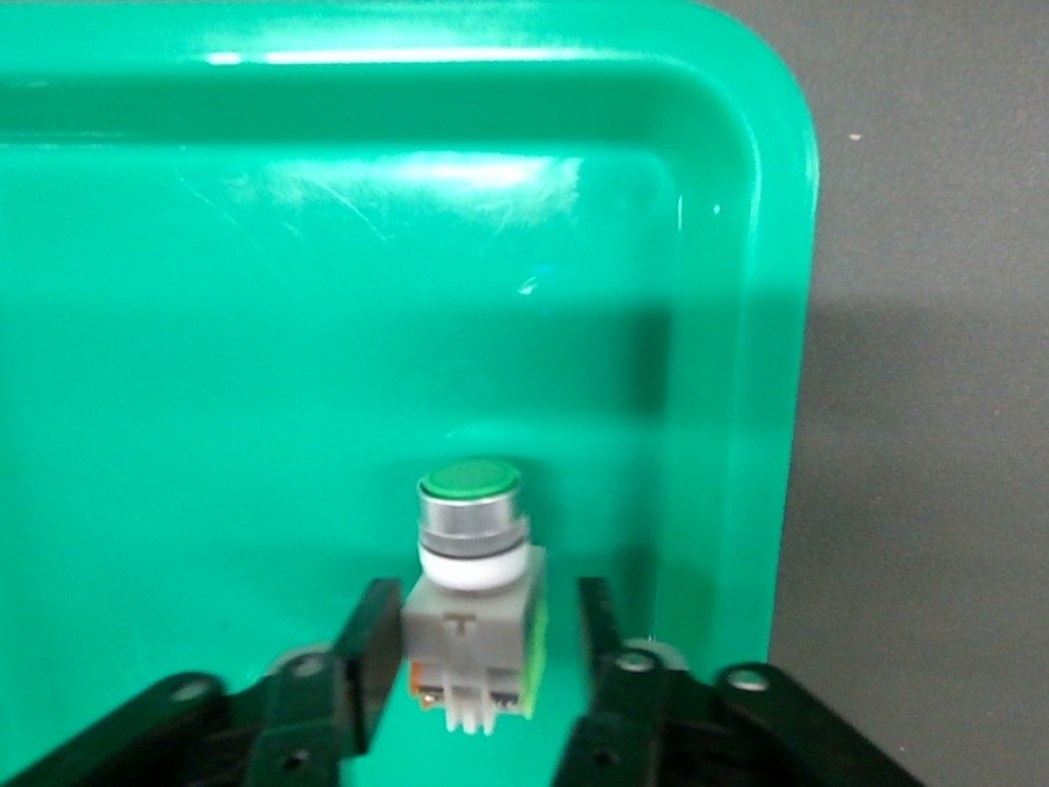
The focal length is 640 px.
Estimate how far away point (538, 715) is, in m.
0.20
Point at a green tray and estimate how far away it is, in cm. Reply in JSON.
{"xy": [330, 253], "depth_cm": 16.6}
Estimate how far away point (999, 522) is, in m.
0.17
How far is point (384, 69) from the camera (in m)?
0.13
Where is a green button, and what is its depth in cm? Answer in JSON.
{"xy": [471, 479], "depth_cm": 16.3}
